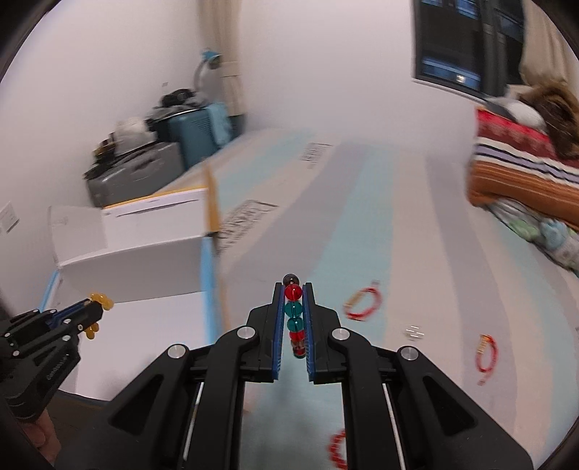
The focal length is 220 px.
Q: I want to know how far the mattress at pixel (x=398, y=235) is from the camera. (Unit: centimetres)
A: 52.1
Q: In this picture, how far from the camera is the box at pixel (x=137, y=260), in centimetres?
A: 29.3
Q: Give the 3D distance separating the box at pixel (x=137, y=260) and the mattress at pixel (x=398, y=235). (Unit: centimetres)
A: 56.3
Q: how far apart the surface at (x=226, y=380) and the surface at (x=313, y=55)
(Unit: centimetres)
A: 131.2
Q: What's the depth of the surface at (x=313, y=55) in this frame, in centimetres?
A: 89.4
